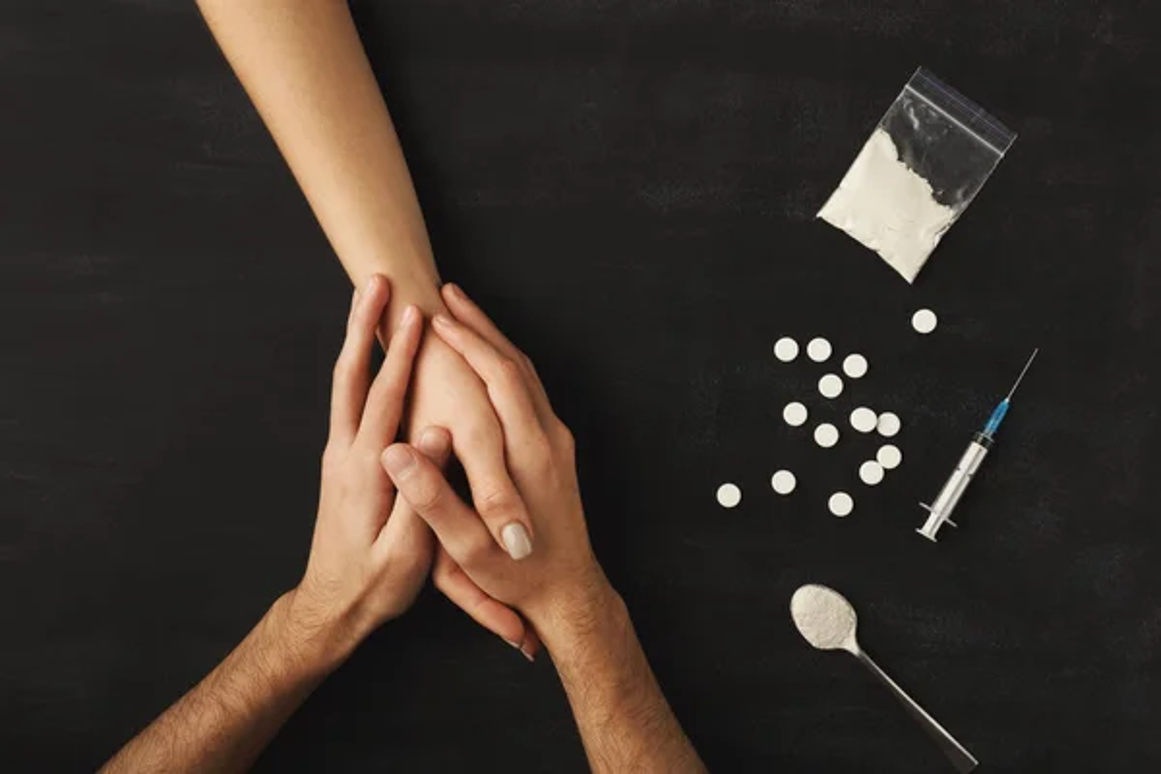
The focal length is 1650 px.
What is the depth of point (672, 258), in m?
0.853
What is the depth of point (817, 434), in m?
0.844
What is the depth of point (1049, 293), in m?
0.845
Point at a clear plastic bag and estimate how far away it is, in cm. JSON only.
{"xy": [918, 173], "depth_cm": 85.4}
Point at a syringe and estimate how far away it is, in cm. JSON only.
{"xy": [968, 465], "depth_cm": 82.9}
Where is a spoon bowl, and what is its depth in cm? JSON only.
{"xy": [825, 618], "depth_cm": 83.2}
